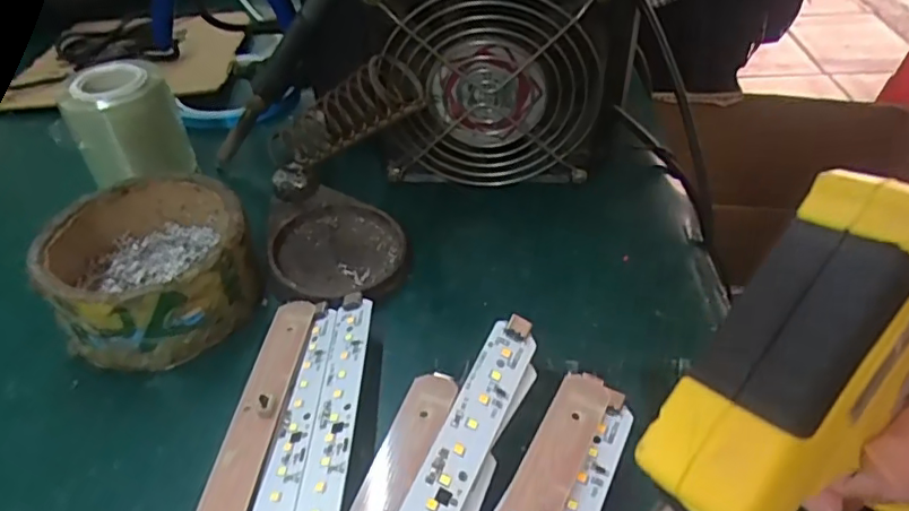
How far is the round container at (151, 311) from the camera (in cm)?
29.4
